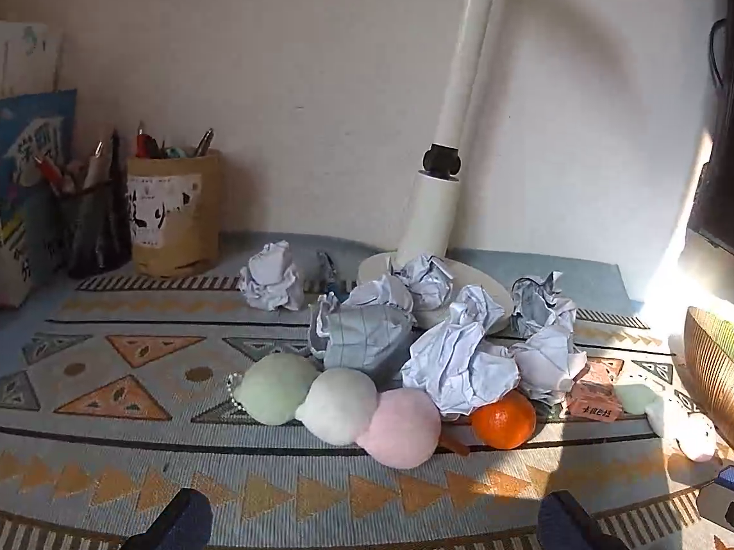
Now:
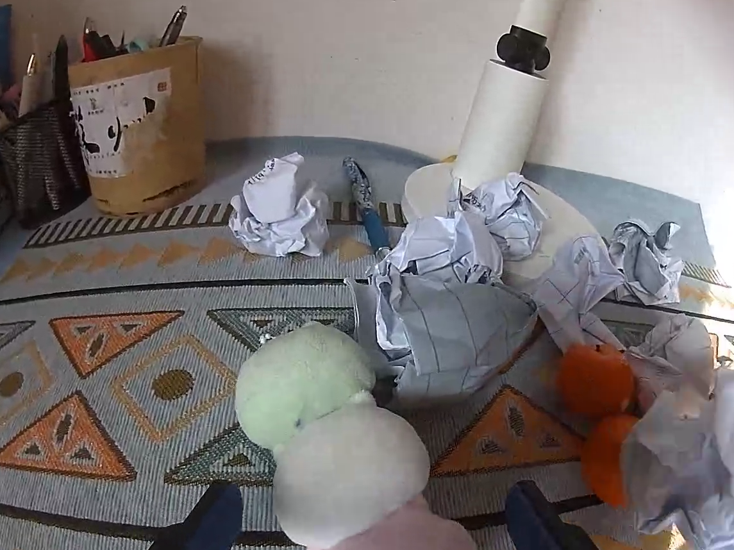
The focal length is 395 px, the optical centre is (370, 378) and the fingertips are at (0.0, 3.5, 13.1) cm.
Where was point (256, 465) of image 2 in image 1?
[251, 414]
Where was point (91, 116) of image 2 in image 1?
[143, 200]
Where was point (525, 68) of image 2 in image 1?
[443, 174]
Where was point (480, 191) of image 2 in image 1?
[407, 266]
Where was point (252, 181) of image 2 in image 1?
[254, 257]
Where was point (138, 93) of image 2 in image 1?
[179, 188]
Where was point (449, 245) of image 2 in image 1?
[376, 296]
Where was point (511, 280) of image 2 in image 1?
[424, 321]
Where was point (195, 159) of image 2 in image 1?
[212, 244]
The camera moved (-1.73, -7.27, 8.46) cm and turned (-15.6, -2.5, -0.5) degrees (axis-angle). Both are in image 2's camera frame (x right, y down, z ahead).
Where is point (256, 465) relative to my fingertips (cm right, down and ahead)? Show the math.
In image 1: (251, 414)
Lens distortion: small
Corrected for the turn = (251, 414) rotated by (15.6, 2.5, 0.5) degrees = (268, 305)
Shift in y = 305 - 465 = -160 px
Pixels from centre = 305 - 378 = -73 px
Depth = (focal length * move down - pixels from centre * move ahead) / shift = (395 * (-7.27) - (-73) * 8.46) / (-160) = (-2871.65 - (-617.58)) / (-160) = -2254.07 / (-160) = 14.1 cm
Right of the camera: about -4.3 cm
Down from the camera: about 3.2 cm
Offset = (right, down, depth) - fingertips = (-4.3, 3.2, 14.1) - (0.0, 3.5, 13.1) = (-4.3, -0.3, 1.0) cm
Between the fingers? maybe
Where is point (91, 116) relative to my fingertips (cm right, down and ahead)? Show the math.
In image 1: (143, 200)
Lens distortion: too large to triangulate
Depth: about 15.7 cm
Right of the camera: about -17.4 cm
Down from the camera: about -16.3 cm
Offset = (right, down, depth) - fingertips = (-17.4, -16.3, 15.7) - (0.0, 3.5, 13.1) = (-17.4, -19.8, 2.6) cm
Between the fingers? no
